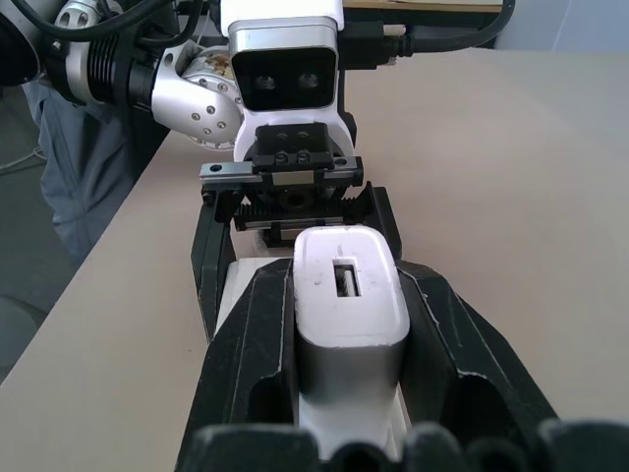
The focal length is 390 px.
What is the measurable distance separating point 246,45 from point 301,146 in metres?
0.046

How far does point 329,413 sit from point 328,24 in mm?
125

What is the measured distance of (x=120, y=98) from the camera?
0.255 m

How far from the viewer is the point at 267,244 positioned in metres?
0.196

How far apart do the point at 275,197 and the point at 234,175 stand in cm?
2.3

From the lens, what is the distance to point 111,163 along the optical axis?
0.801 meters

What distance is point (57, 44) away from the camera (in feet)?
0.768

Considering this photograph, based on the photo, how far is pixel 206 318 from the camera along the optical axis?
0.135m

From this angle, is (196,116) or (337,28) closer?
(337,28)

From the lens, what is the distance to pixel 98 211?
0.828 metres

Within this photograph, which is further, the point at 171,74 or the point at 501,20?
the point at 171,74

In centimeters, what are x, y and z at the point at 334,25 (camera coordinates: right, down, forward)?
(0.9, -7.6, 13.9)

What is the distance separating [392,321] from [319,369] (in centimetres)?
1.7

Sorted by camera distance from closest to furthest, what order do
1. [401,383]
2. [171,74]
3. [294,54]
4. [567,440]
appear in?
[567,440]
[401,383]
[294,54]
[171,74]

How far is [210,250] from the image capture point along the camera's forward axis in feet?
0.484

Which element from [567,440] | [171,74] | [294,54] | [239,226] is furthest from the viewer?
[171,74]

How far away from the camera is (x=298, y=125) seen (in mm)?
170

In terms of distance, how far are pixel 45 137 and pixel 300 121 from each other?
78.6cm

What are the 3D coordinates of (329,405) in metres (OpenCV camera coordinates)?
(0.004, 0.036, 0.082)

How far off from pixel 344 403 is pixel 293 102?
0.395 feet

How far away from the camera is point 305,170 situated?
164 millimetres

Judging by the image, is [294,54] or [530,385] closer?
[530,385]

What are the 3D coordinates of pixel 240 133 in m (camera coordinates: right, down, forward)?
(-0.036, -0.053, 0.199)
